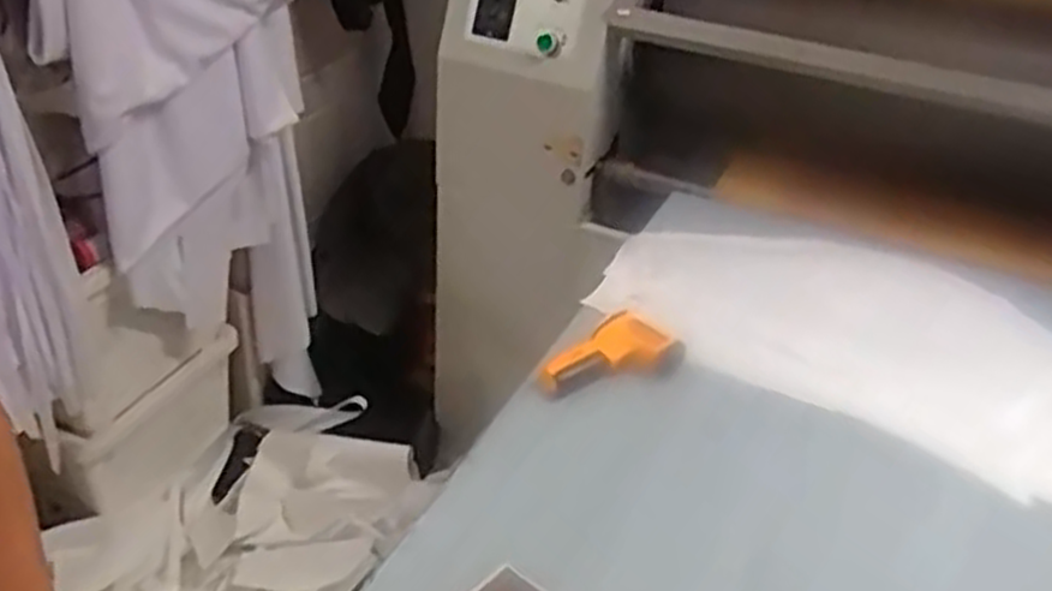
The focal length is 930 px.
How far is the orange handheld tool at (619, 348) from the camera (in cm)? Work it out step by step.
Opposite edges: (537, 377), (681, 344)
Real size across the line of sight ≈ 15.0 cm
Size in pixels = √((681 − 537)² + (377 − 344)²) = 148 px
Distance from the camera = focal length × real size / size in pixels = 930 × 15.0 / 148 = 94.3 cm
